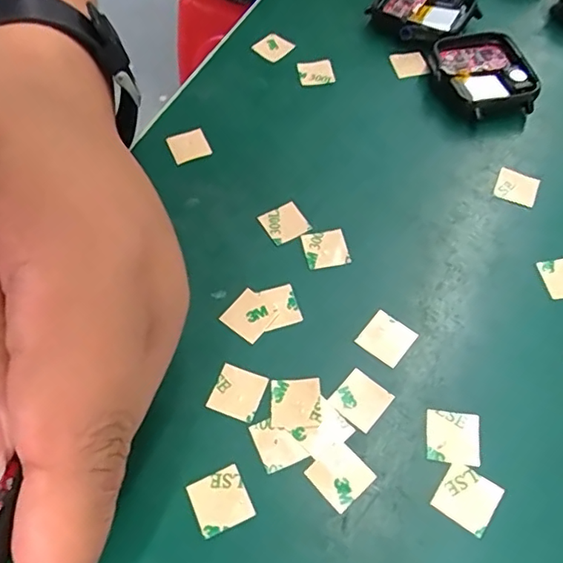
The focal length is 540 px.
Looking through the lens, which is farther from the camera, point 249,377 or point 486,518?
point 249,377

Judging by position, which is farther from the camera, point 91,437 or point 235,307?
point 235,307

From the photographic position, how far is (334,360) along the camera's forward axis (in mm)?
173

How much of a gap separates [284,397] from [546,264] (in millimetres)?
104

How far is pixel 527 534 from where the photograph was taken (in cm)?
14.5

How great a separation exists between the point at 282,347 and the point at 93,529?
86 mm

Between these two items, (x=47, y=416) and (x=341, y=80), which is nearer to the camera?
(x=47, y=416)

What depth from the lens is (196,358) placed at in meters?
0.173

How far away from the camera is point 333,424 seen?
0.161 meters

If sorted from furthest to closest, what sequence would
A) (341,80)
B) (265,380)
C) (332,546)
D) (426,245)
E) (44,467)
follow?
(341,80) → (426,245) → (265,380) → (332,546) → (44,467)

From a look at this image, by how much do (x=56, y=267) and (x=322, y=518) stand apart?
0.098 meters

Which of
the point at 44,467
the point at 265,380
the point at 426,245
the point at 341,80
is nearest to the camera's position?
the point at 44,467

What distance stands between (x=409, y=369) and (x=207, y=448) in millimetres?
68

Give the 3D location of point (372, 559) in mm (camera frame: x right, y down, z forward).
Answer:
(24, 74, 142)

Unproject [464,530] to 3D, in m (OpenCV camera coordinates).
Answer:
(0.050, 0.068, 0.146)

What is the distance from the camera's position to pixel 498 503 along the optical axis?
14.9 cm

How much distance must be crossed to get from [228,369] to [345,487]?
0.050 metres

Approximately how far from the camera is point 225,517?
14.9 centimetres

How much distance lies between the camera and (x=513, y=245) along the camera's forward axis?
195 millimetres

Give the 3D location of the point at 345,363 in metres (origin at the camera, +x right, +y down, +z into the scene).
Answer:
(0.021, 0.026, 0.172)

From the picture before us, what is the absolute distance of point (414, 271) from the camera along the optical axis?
19.0cm

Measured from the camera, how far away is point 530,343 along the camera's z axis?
0.174 m

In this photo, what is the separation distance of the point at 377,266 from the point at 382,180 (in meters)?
0.040
